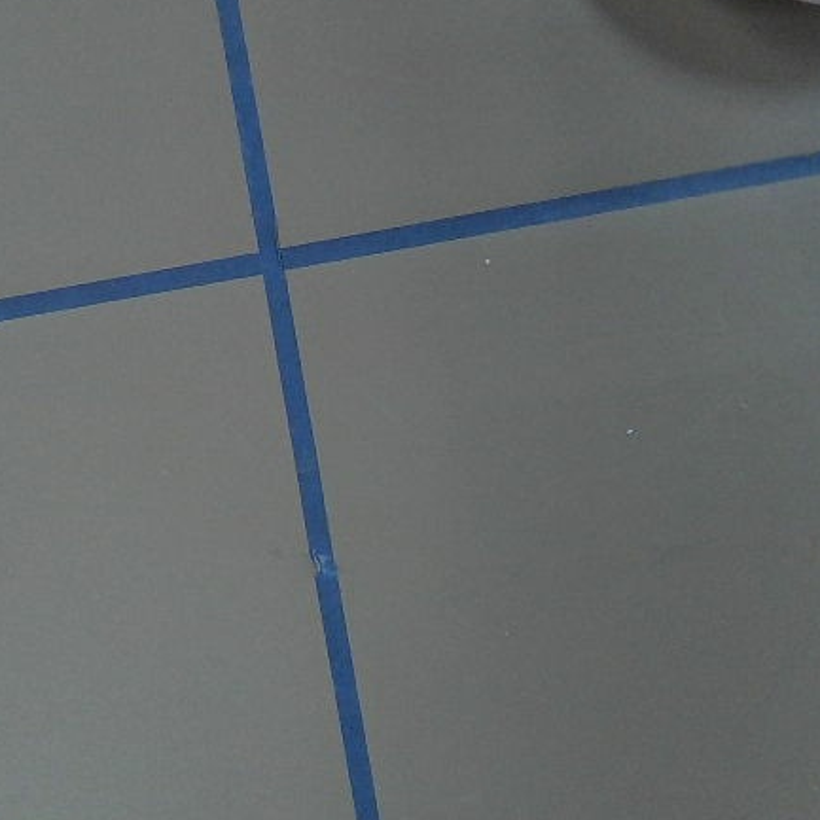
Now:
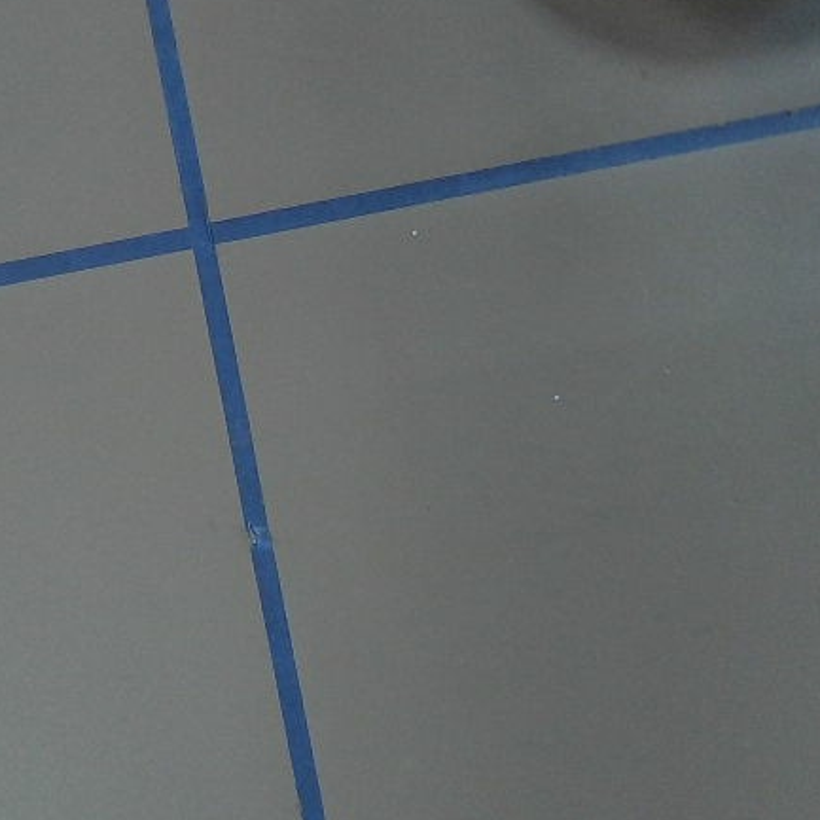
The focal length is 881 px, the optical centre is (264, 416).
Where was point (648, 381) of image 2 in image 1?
[724, 416]
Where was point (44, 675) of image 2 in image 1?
[107, 696]
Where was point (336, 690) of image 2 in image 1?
[398, 721]
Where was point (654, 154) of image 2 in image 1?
[735, 184]
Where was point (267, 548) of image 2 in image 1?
[332, 576]
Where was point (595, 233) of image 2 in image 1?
[673, 265]
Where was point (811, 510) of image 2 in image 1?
out of view
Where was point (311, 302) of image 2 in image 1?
[381, 329]
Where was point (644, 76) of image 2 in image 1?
[727, 105]
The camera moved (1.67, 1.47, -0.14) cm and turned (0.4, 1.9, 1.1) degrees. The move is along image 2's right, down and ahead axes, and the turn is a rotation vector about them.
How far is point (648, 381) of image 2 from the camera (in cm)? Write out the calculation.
Match in image 1: (724, 416)
Lens distortion: small
With the camera's turn undone = (724, 416) rotated by (-0.4, -1.9, -1.1) degrees = (687, 414)
Shift in x = 687 - 648 = 39 px
Pixels from centre = 687 - 264 = 423 px
Depth = (focal length × move right - pixels from centre × move ahead) / shift = (881 × 1.67 - 423 × (-0.14)) / 39 = (1471.27 - (-59.22)) / 39 = 1530.49 / 39 = 39.2 cm
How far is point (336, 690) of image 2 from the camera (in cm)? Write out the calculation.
Match in image 1: (398, 721)
Lens distortion: small
With the camera's turn undone = (398, 721) rotated by (-0.4, -1.9, -1.1) degrees = (374, 724)
Shift in x = 374 - 336 = 38 px
Pixels from centre = 374 - 264 = 110 px
Depth = (focal length × move right - pixels from centre × move ahead) / shift = (881 × 1.67 - 110 × (-0.14)) / 38 = (1471.27 - (-15.4)) / 38 = 1486.67 / 38 = 39.1 cm
